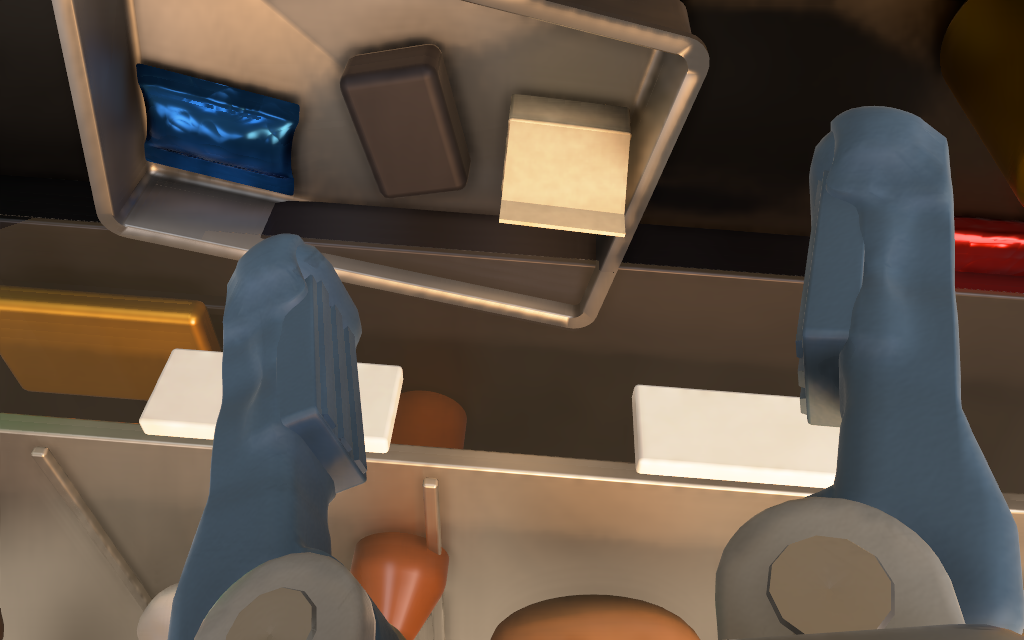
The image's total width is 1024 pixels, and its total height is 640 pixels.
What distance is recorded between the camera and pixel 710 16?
0.359 meters

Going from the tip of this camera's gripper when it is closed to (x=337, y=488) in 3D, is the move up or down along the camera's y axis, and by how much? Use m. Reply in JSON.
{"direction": "down", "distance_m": 0.037}

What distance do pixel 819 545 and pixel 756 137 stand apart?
0.372 metres

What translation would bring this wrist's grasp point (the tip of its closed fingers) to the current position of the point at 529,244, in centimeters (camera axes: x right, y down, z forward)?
(0.2, -2.8, 30.9)

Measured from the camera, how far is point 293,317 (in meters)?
0.112

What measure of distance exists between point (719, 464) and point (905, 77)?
21.5 centimetres

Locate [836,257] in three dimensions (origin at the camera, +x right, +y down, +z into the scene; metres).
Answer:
(0.037, -0.007, 0.089)

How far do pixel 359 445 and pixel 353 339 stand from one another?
25 millimetres

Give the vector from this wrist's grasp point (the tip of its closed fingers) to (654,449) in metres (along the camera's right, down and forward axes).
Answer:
(0.049, 0.066, 0.189)

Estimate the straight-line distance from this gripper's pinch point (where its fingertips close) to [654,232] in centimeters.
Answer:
33.1

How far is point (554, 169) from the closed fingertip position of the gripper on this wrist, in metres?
0.251

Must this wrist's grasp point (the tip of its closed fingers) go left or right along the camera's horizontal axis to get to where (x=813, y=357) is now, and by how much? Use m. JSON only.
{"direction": "right", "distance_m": 0.025}

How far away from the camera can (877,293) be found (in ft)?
0.274

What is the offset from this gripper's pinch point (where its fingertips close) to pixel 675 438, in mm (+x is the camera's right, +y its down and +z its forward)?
(58, 62, 193)

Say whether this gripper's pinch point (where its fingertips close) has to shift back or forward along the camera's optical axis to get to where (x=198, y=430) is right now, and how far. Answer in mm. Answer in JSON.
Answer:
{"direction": "forward", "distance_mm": 189}

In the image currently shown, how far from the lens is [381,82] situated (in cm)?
35.9

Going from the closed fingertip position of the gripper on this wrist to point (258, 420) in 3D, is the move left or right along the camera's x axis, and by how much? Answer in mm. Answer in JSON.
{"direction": "left", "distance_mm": 40}

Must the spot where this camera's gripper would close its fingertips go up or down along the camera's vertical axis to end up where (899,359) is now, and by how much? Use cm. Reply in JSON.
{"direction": "down", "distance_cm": 1.8}

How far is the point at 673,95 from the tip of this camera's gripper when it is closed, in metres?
0.238

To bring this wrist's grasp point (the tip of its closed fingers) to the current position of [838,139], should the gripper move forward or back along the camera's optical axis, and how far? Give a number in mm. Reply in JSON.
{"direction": "back", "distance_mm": 23}
